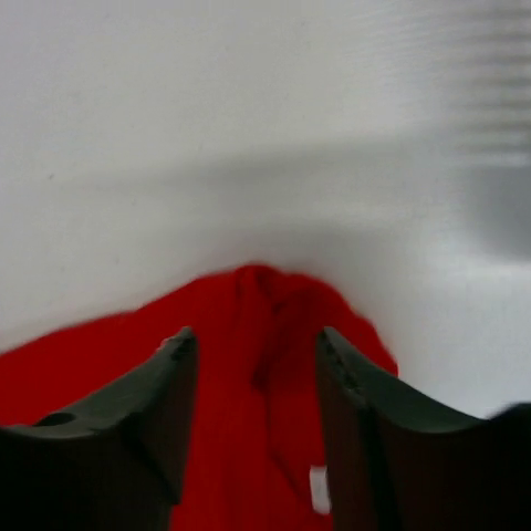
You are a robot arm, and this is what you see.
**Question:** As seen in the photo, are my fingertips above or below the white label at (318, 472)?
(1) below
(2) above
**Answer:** (2) above

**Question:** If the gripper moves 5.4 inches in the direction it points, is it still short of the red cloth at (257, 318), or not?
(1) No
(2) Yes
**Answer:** (1) No

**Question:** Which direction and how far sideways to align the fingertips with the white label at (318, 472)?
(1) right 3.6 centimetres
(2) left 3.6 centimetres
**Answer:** (1) right 3.6 centimetres

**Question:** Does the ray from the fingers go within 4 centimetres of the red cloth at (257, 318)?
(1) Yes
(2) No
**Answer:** (2) No

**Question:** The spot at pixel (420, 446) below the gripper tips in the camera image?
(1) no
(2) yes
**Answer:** (2) yes

